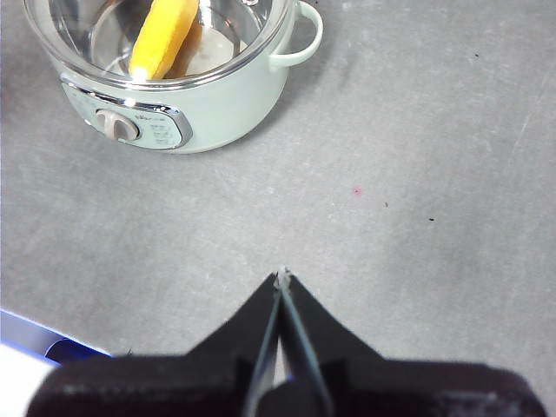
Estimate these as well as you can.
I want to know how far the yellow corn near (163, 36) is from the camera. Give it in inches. Approximately 15.0 in.
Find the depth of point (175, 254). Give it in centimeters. Estimated at 41.9 cm.
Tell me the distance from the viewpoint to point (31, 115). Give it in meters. The camera is 0.456 m from point (31, 115).
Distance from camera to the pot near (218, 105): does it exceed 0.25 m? yes
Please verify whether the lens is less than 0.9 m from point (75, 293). yes
